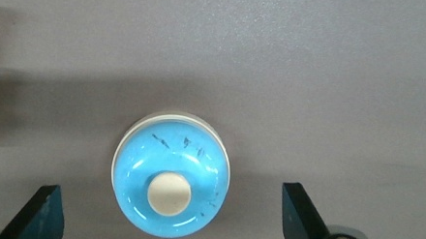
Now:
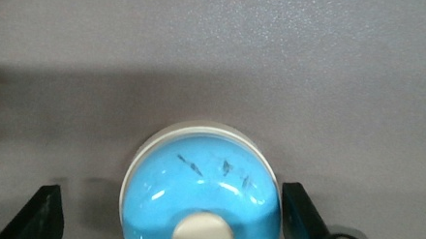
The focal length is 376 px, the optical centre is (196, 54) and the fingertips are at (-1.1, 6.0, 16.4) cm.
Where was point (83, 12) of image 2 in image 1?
[82, 30]
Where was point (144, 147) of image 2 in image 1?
[130, 130]
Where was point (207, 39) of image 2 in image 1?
[176, 49]
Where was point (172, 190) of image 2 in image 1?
[148, 159]
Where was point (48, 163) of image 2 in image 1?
[58, 144]
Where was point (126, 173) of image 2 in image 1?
[116, 149]
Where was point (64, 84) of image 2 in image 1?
[68, 85]
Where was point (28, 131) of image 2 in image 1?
[42, 120]
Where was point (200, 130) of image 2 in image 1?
[169, 117]
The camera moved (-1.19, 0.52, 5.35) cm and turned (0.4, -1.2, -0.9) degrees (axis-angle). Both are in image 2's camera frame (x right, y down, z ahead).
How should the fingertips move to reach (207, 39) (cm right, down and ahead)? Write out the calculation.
Same point in image 1: (176, 49)
Lens distortion: small
Corrected for the turn = (176, 49) rotated by (-0.4, 1.2, 0.9) degrees = (184, 51)
Disparity in x = 184 - 207 = -23 px
Pixels from centre = 184 - 196 = -12 px
Depth = (focal length × move right - pixels from centre × move ahead) / disparity = (376 × (-1.19) - (-12) × 5.35) / (-23) = (-447.44 - (-64.2)) / (-23) = -383.24 / (-23) = 16.7 cm
Right of the camera = (x - centre x) × depth / focal length = (207 - 196) × 16.7 / 376 = 0.5 cm
Down from the camera = (y - centre y) × depth / focal length = (39 - 54) × 16.7 / 376 = -0.7 cm
From the fingertips = (right, down, depth) - fingertips = (0.5, -0.7, 16.7) - (-1.1, 6.0, 16.4) = (1.6, -6.7, 0.3) cm
Between the fingers? no
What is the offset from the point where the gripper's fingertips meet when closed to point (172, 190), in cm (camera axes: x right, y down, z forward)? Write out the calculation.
Same point in image 1: (148, 159)
Lens distortion: small
Corrected for the turn = (148, 159) rotated by (-0.4, 1.2, 0.9) degrees = (154, 161)
Disparity in y = 161 - 190 = -29 px
Pixels from centre = 161 - 54 = 107 px
Depth = (focal length × move down - pixels from centre × move ahead) / disparity = (376 × 0.52 - 107 × 5.35) / (-29) = (195.52 - 572.45) / (-29) = -376.93 / (-29) = 13.0 cm
Right of the camera = (x - centre x) × depth / focal length = (172 - 196) × 13.0 / 376 = -0.8 cm
Down from the camera = (y - centre y) × depth / focal length = (190 - 54) × 13.0 / 376 = 4.7 cm
From the fingertips = (right, down, depth) - fingertips = (-0.8, 4.7, 13.0) - (-1.1, 6.0, 16.4) = (0.3, -1.3, -3.4) cm
Between the fingers? maybe
